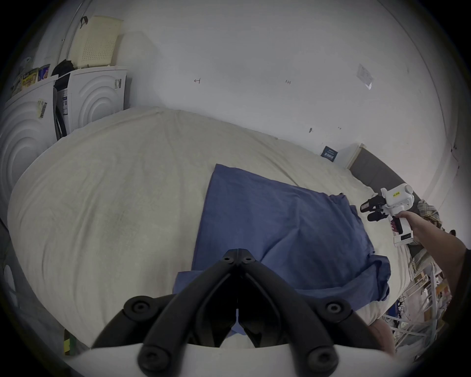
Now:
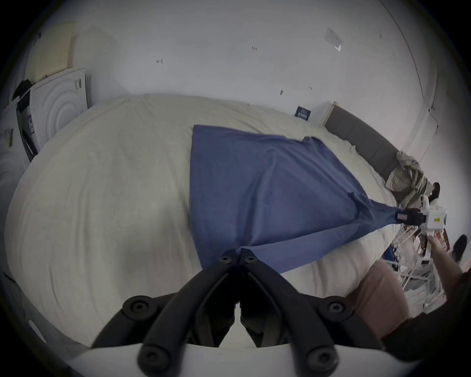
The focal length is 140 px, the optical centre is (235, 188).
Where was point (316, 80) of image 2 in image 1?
[345, 121]
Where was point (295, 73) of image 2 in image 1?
[326, 111]
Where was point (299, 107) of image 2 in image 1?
[326, 147]
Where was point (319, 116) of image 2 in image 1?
[345, 158]
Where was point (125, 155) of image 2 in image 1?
[142, 169]
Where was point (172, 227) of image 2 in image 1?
[165, 253]
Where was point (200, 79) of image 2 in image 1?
[233, 106]
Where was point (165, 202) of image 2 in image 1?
[166, 226]
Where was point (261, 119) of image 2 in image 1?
[286, 156]
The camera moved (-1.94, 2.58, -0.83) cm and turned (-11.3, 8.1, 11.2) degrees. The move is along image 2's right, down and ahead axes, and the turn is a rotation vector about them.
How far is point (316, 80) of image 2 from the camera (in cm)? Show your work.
Match in image 1: (345, 121)
Lens distortion: too large to triangulate
Estimated depth ~ 87.9 cm
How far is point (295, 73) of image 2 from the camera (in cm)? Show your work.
Match in image 1: (326, 111)
Lens distortion: too large to triangulate
Estimated depth ~ 82.9 cm
